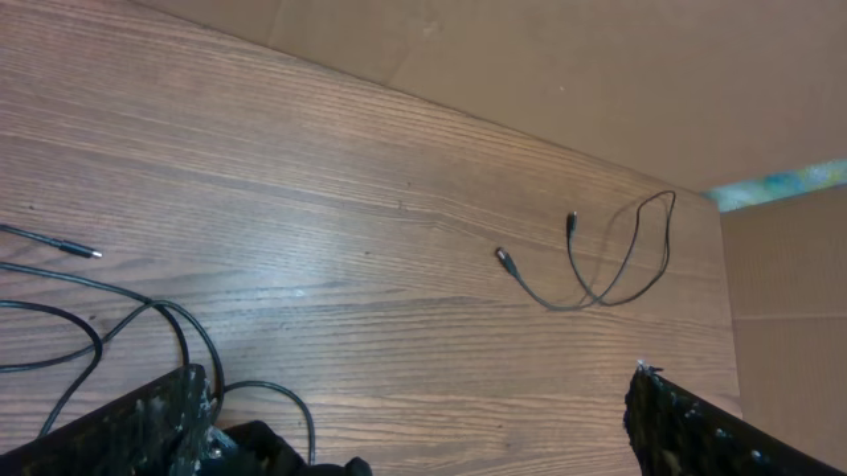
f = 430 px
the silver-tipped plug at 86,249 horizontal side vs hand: left
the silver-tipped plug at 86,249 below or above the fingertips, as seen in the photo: above
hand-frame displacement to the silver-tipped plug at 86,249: left 29.9 cm, down 10.2 cm, forward 26.2 cm
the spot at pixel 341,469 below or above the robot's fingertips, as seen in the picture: below
